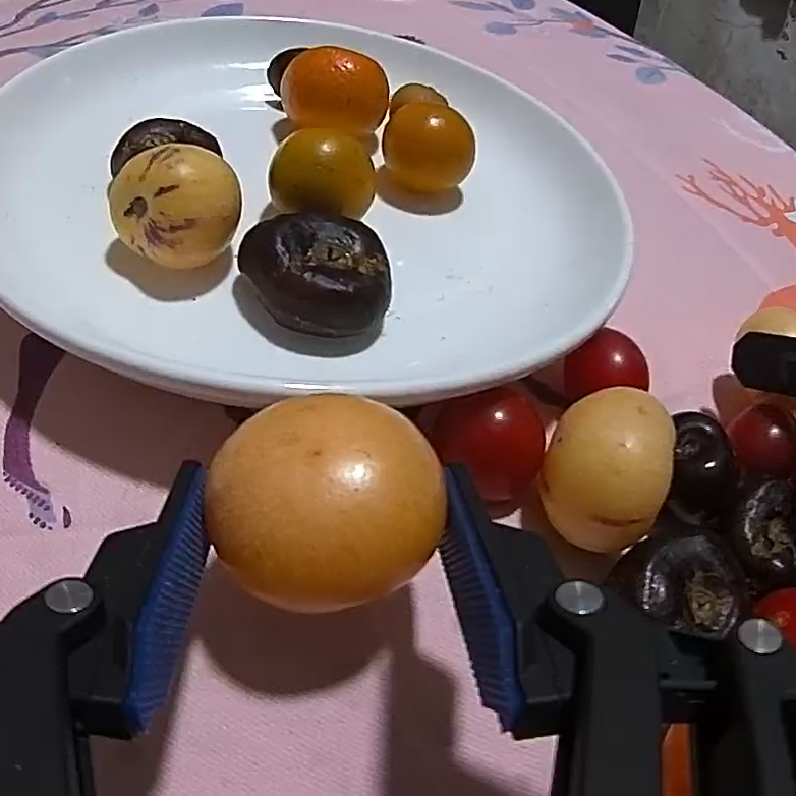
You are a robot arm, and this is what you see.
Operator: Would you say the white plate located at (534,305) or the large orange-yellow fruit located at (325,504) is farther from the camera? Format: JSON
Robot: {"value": "white plate"}
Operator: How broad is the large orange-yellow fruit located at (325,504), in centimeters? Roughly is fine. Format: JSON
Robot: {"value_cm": 4}
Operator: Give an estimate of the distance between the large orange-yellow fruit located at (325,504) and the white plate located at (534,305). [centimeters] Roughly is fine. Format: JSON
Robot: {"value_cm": 13}
